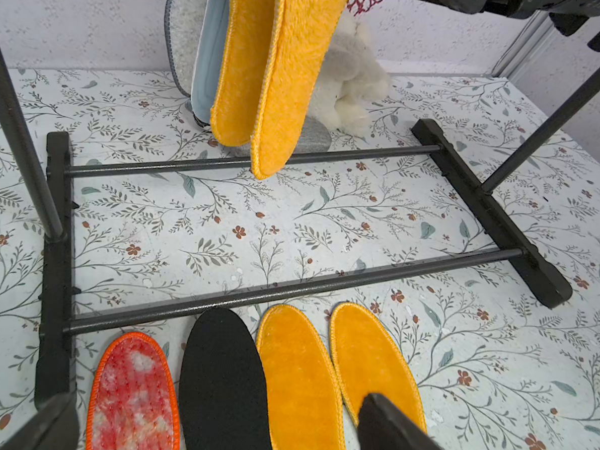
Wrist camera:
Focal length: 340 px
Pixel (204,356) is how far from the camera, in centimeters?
29.7 centimeters.

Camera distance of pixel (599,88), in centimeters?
45.5 centimeters.

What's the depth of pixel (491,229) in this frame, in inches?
21.6 inches.

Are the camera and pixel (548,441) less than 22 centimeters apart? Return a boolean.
False

